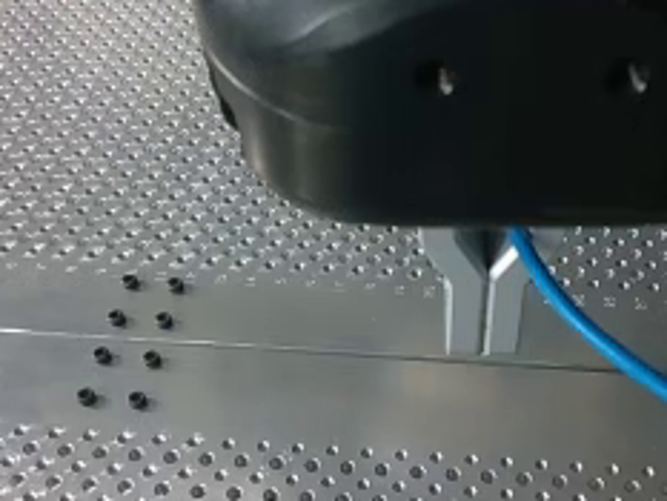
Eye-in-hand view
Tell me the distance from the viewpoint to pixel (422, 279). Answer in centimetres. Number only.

58.1

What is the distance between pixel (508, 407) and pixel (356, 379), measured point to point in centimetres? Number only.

9.3

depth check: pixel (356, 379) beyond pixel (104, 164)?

no

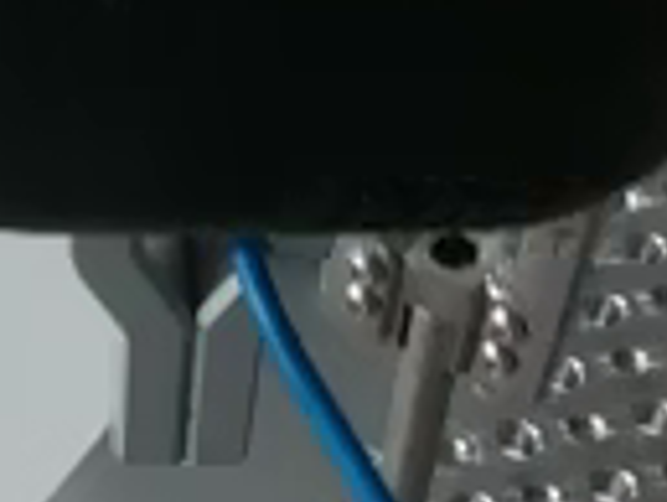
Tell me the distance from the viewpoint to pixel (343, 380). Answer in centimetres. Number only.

33.7

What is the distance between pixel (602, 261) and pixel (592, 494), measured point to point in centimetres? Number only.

6.1

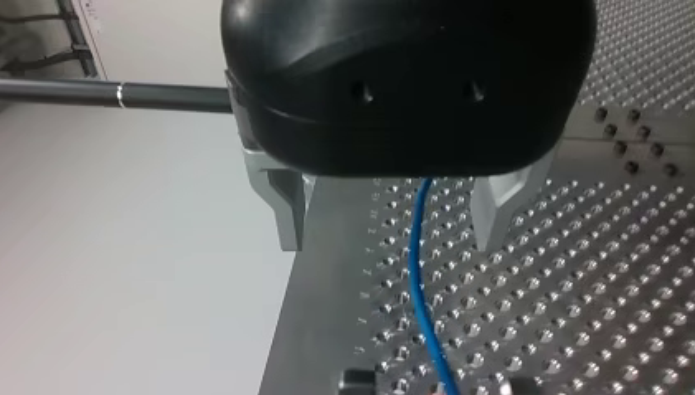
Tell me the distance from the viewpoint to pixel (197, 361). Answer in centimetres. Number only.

102.5

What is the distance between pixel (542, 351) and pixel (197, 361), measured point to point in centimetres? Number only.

89.5

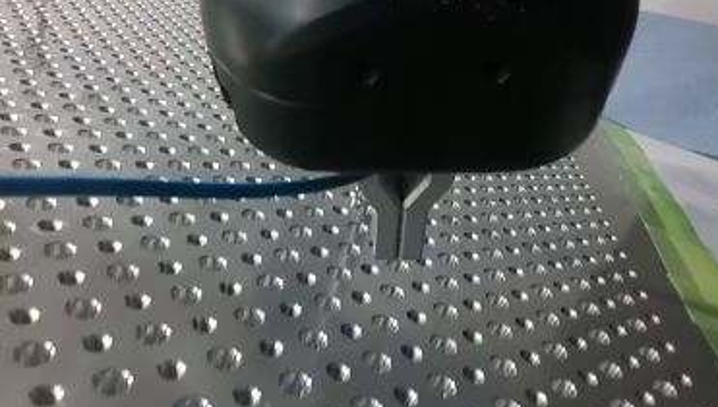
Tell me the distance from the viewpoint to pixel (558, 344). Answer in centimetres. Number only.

21.0

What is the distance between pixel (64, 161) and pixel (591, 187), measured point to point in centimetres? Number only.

32.0

